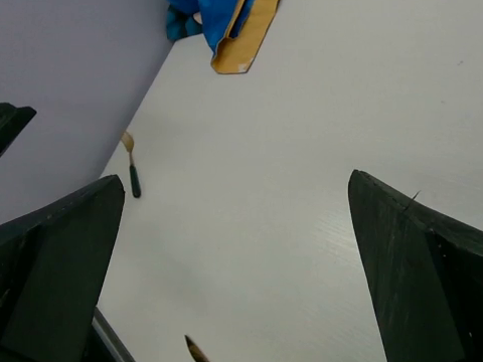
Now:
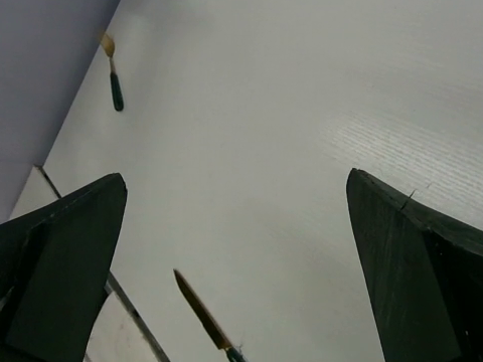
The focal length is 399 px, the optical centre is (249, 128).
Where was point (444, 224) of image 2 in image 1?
on the gripper
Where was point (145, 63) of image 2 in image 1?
[161, 157]
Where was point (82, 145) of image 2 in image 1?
hidden
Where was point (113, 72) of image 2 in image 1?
[132, 165]
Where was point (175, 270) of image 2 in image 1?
[186, 336]
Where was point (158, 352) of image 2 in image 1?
out of view
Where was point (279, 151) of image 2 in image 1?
[276, 226]
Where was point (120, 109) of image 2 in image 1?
[137, 196]
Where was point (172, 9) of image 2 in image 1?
[186, 113]
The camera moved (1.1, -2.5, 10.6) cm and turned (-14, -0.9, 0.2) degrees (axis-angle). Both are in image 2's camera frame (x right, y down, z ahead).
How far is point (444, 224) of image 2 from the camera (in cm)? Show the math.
Same point in image 1: it moves with the camera, so can't triangulate
Depth by eye ≈ 9.2 cm
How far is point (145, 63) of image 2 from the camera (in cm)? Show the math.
Same point in image 1: (161, 157)
Lens distortion: small
With the camera's turn undone = (161, 157) rotated by (14, 0.9, -0.2) degrees = (166, 59)
Disparity in x = 166 - 145 = 21 px
Pixels from centre = 166 - 249 = -83 px
Depth = (focal length × move right - pixels from centre × move ahead) / disparity = (399 × 1.1 - (-83) × 10.6) / 21 = (438.9 - (-879.8)) / 21 = 1318.7 / 21 = 62.8 cm
